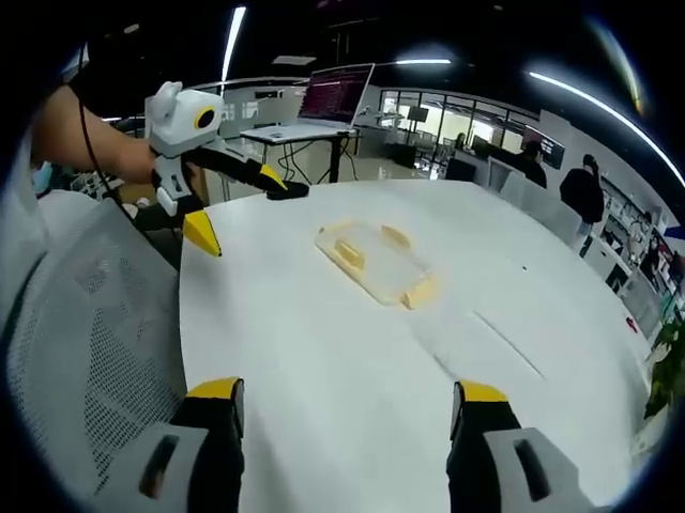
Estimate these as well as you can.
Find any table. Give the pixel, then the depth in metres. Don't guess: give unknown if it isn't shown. [321, 353], 0.210 metres
